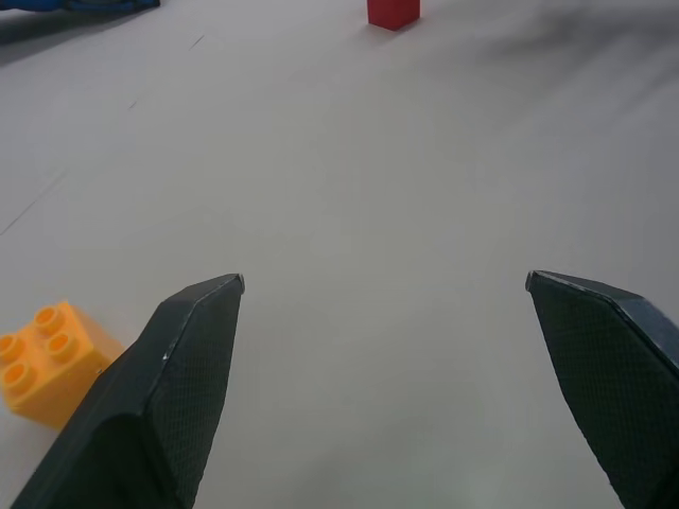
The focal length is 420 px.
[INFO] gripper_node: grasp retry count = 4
Going by depth from the camera, is the surface at (628,427) the nearer one relative to the orange-yellow cube located at (48,360)? Write 1 for yes and 0 for no.
Answer: 1
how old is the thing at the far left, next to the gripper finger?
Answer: Can't tell its age from a photo.
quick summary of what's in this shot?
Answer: Two dark gripper fingers over a pale grey surface, with an orange studded toy brick at the left, a red block at the top edge and part of a blue object in the top left corner.
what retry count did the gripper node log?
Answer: 4 retries
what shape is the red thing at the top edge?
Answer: It looks like a boxy, cube-like block, partly cut off by the top of the frame.
